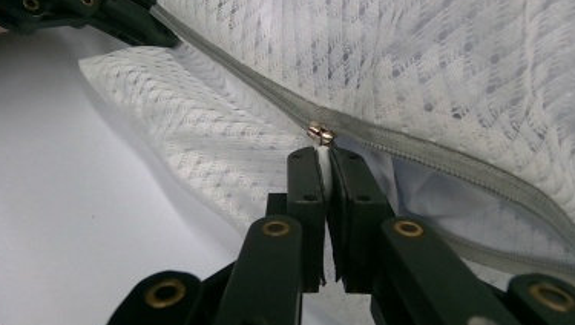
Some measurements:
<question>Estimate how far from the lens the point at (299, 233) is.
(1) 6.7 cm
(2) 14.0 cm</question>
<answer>1</answer>
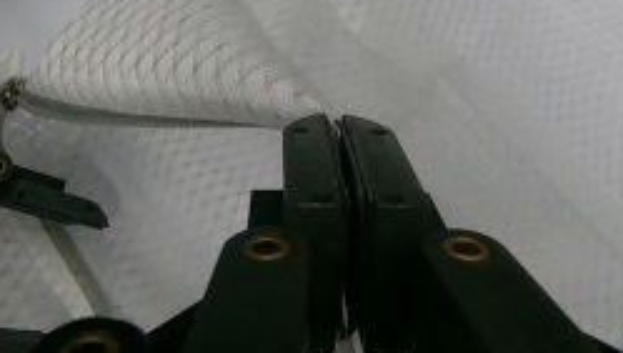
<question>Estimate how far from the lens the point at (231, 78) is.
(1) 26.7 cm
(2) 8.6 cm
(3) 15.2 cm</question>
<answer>3</answer>
